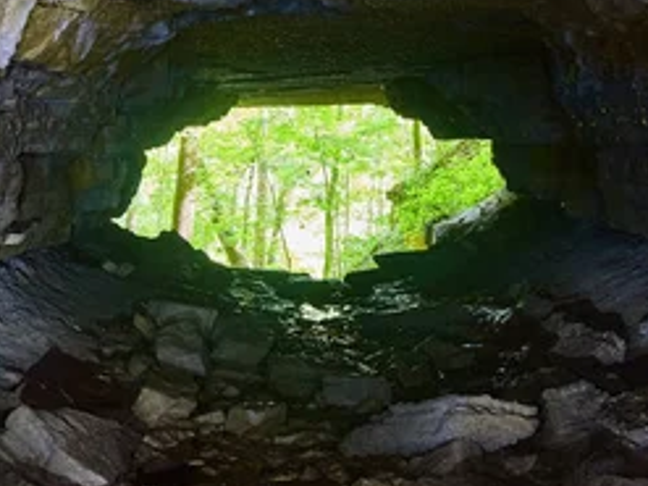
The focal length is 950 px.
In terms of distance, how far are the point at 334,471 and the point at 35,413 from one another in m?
1.84

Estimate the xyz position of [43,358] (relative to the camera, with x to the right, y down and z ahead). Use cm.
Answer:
(-213, 87, 721)

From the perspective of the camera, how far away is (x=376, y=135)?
24.5 meters

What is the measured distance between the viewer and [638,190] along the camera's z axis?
9.55 metres

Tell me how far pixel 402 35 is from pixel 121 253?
13.8ft

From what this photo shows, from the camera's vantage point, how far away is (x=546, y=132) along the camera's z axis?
41.3ft

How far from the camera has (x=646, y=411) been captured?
5768 mm

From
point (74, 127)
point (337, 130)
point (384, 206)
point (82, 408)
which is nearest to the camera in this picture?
point (82, 408)

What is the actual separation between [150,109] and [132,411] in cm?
617

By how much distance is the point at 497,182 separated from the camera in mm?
22107

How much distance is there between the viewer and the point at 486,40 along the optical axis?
11.1 meters

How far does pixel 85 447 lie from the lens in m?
5.70

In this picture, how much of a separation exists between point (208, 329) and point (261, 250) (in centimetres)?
1732

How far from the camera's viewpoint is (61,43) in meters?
6.77

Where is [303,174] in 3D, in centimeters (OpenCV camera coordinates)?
(-55, -177, 2449)

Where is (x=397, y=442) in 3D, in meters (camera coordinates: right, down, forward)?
(0.47, 1.27, 6.13)

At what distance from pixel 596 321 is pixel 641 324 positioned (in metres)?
0.66

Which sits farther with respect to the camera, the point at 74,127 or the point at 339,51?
the point at 339,51

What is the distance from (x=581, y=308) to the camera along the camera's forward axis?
28.3 feet

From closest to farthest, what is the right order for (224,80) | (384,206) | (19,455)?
(19,455) → (224,80) → (384,206)

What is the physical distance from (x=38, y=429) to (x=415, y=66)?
8810 mm

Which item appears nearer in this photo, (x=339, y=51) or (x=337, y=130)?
(x=339, y=51)

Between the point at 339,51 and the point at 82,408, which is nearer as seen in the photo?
the point at 82,408
